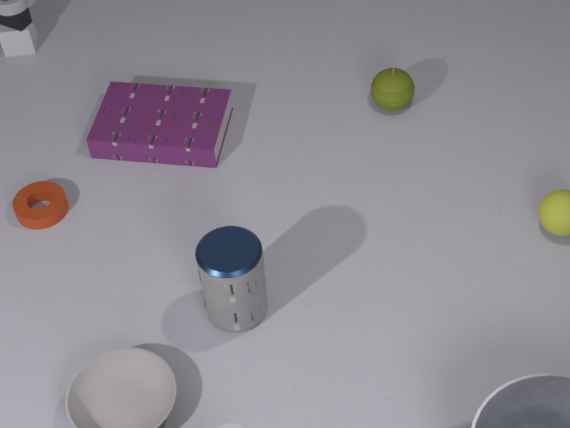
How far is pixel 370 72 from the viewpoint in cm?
141.1

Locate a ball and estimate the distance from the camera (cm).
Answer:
[556, 212], 115.2 cm

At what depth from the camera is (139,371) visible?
1.07 m

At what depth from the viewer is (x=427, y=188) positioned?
1252 millimetres

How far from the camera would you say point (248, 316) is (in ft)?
3.59

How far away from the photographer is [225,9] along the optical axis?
152.9cm

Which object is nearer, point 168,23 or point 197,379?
point 197,379

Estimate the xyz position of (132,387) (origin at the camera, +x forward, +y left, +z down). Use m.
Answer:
(1.067, 0.169, 0.192)

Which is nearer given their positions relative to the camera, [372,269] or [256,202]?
[372,269]

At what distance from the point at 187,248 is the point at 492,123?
460 mm

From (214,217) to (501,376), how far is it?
412 mm

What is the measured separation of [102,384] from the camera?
3.508 ft

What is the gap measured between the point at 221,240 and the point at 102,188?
0.28 m

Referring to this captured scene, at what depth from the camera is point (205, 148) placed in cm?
127.1

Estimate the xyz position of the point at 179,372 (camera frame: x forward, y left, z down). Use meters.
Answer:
(1.082, 0.118, 0.178)

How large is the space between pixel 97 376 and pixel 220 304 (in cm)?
15.8

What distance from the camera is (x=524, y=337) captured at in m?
1.09

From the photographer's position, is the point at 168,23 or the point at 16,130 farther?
the point at 168,23
